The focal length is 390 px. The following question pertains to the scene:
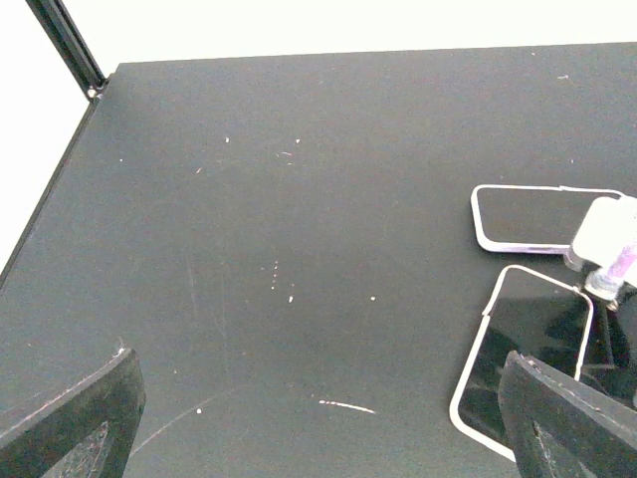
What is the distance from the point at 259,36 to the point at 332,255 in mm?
367

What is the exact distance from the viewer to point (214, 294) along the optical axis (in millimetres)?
356

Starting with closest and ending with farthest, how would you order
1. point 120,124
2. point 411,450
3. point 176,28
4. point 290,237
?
point 411,450 → point 290,237 → point 120,124 → point 176,28

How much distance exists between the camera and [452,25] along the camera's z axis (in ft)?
1.755

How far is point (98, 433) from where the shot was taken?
0.260 ft

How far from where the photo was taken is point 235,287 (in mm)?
358

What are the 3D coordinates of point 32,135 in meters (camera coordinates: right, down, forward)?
(-0.368, -0.135, 0.494)

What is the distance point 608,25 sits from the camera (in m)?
0.533

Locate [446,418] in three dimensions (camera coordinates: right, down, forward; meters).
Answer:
(0.094, 0.132, 0.288)

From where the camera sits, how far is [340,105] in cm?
49.8

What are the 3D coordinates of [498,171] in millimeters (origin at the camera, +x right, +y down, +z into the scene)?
(194, -75, 422)

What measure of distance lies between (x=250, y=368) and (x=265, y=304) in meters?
0.058

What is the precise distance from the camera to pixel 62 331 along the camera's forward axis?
34.2 cm

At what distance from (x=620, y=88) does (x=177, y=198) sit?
56.2 centimetres

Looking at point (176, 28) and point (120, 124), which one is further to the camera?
point (176, 28)

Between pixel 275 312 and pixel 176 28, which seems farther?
pixel 176 28

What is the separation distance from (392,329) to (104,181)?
35.8cm

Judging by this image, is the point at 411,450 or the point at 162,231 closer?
the point at 411,450

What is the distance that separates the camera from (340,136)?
46.4cm

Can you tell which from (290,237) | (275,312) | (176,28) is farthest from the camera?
(176,28)

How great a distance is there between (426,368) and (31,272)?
0.381m

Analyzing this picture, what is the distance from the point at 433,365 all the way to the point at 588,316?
136 mm

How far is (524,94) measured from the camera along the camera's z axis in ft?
1.618
